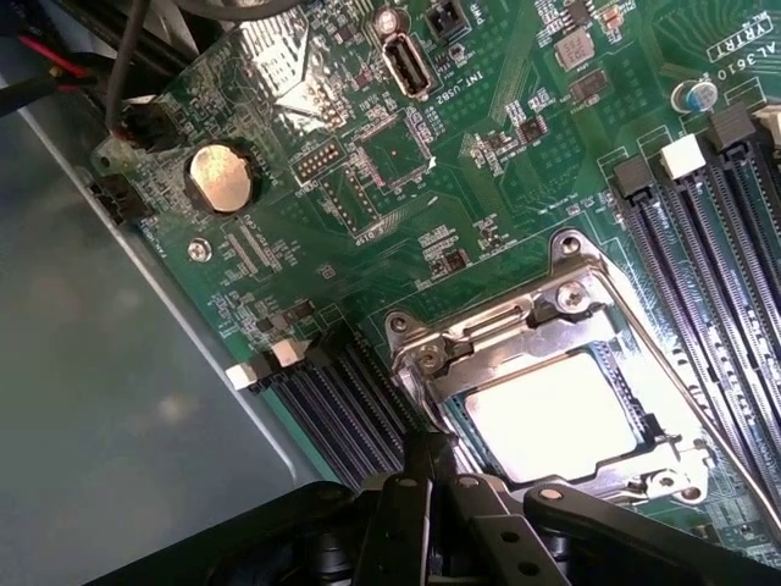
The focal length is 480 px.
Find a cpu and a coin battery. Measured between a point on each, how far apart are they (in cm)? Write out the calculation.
Cpu: at (555, 415), depth ≈ 14.6 cm
Coin battery: at (222, 180), depth ≈ 14.2 cm
Gap in the image plane ≈ 12.3 cm
Depth gap = 14.6 - 14.2 = 0.4 cm
Total distance = √(gap in the image plane² + depth gap²) = √(12.3² + 0.4²) = 12.3 cm
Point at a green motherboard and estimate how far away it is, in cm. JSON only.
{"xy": [403, 206], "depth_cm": 13.9}
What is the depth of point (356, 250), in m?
0.148
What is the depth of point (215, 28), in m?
0.145
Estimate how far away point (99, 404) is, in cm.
12.8
